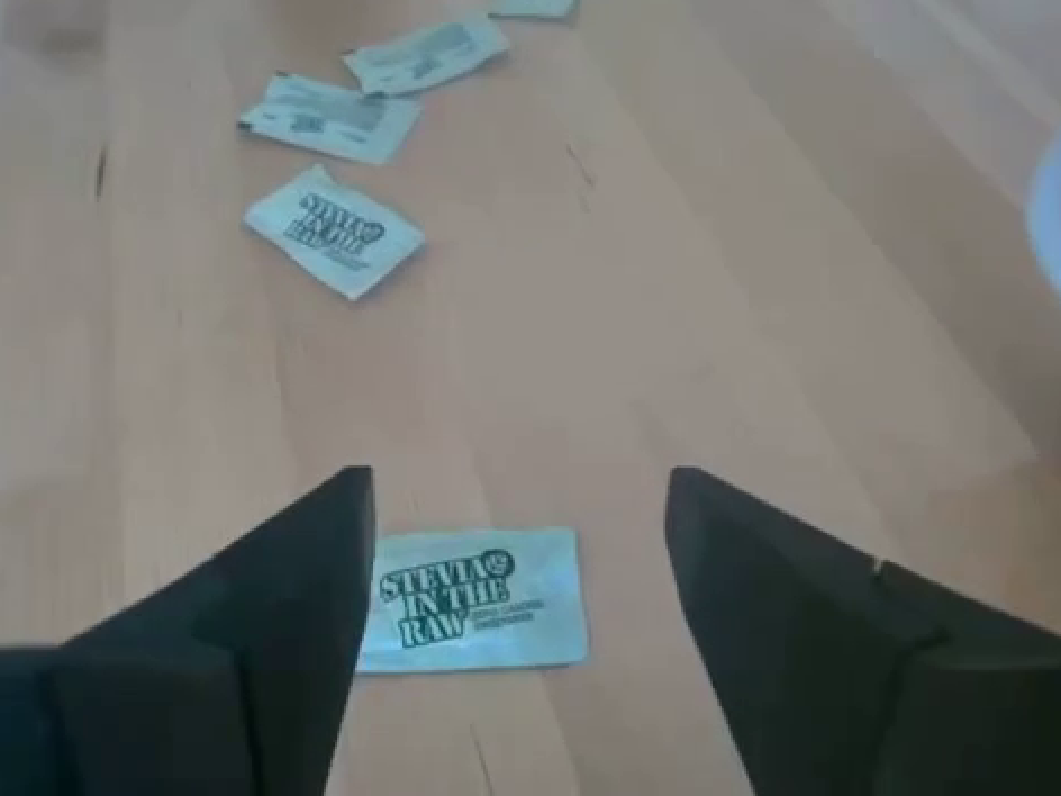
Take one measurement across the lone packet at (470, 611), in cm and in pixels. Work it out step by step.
Real size ≈ 3.3 cm
Edges: (468, 529), (472, 668)
Size in pixels = sqrt((472 - 468)^2 + (668 - 529)^2) = 139 px
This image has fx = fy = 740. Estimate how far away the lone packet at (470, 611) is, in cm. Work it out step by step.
Distance from the camera = focal length * real size / size in pixels = 740 * 3.3 / 139 = 17.6 cm
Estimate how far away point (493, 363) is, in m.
0.21
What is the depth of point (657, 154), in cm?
25.2
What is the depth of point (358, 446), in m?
0.20
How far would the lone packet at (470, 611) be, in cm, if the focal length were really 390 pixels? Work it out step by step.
Distance from the camera = focal length * real size / size in pixels = 390 * 3.3 / 139 = 9.3 cm
